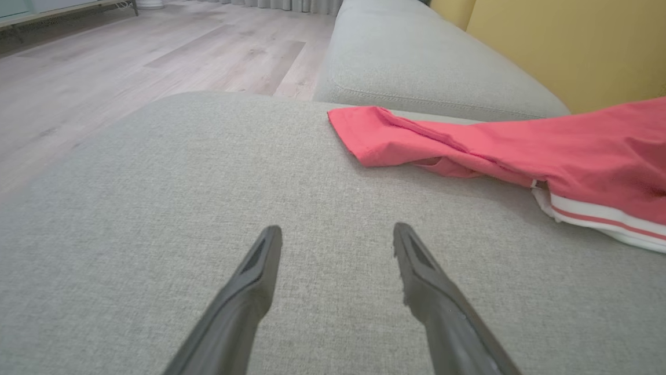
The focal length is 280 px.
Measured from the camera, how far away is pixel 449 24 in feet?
4.05

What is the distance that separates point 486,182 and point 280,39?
2.31 m

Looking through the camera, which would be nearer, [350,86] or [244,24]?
[350,86]

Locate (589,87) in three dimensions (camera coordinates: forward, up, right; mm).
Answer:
(612, 223, 566)

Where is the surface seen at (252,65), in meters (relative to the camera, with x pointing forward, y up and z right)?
(1.647, 0.687, -0.453)

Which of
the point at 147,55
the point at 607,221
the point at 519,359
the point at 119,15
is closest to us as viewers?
the point at 519,359

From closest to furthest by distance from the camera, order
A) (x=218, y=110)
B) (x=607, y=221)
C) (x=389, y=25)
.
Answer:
(x=607, y=221) < (x=218, y=110) < (x=389, y=25)

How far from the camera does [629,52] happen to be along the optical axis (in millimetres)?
528

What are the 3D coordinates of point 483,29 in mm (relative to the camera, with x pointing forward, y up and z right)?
(1186, 651, 623)

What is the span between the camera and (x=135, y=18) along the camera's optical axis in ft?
7.69

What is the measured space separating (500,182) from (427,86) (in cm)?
37.0

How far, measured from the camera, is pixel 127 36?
188.2cm

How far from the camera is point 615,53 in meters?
0.56

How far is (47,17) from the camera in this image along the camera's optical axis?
1.68 meters

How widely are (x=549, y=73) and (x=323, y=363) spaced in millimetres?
929

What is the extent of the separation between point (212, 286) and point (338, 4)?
364.4cm

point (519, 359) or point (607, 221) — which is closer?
point (519, 359)

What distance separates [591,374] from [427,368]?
92 millimetres

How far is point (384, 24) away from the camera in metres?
0.97

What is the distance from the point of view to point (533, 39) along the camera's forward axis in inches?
33.02

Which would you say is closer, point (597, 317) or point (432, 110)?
point (597, 317)

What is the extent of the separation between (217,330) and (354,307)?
0.354ft

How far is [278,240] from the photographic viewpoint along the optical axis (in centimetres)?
9.7
